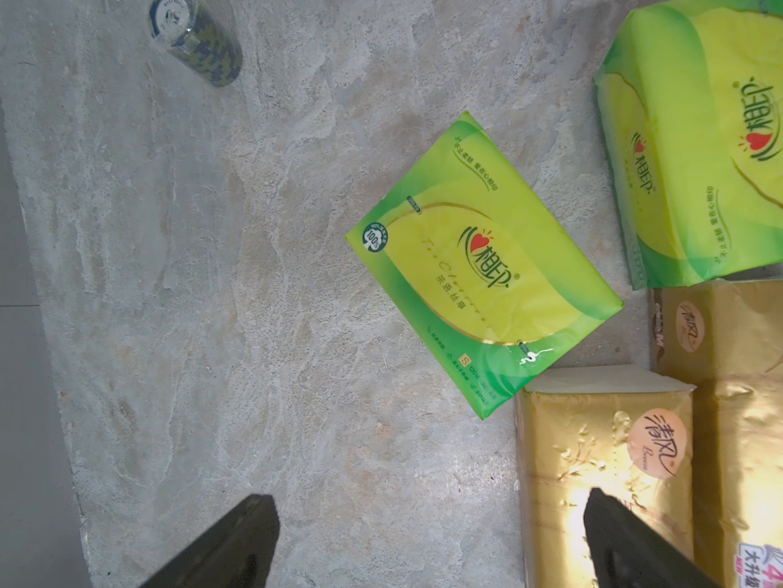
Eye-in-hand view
Input: Lateral offset direction of the small patterned can relative to the TCP: left or right? Reply in plain English.
Output: To reach the small patterned can, the hand has to go left.
Input: If I wanted my jaws lined up with the green pack seen at 470,254, how far would I slide sideways? No need to be exact. Reply in plain English.
Output: The left-right offset of the green pack seen at 470,254 with respect to the end effector is 19 mm to the right.
Input: how much up/down does the arm need to go, in the tool frame, to face the small patterned can straight on
No need to be exact. Reply in plain English.
Output: Seen from the wrist camera, the small patterned can sits off the gripper axis vertically, at 142 mm up.
